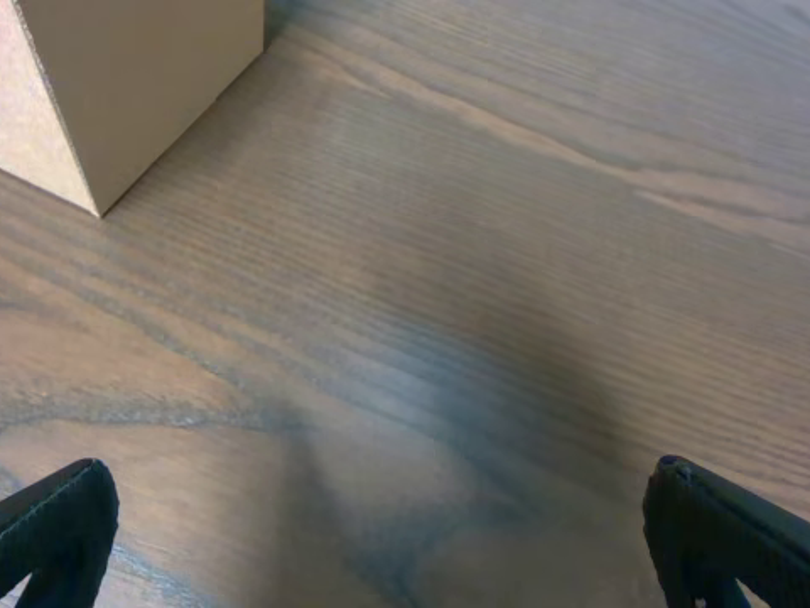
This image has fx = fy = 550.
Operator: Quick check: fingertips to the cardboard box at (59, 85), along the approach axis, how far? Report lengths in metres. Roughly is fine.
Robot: 0.11
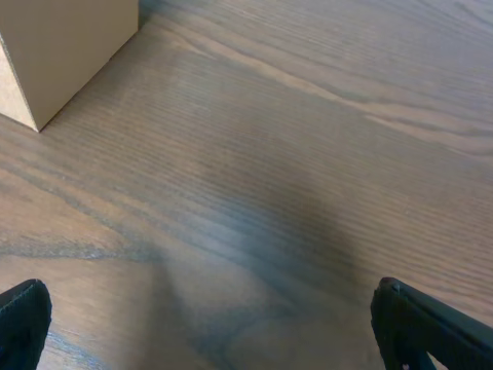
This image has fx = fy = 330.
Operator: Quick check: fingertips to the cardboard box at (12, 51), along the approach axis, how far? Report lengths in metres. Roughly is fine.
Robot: 0.11
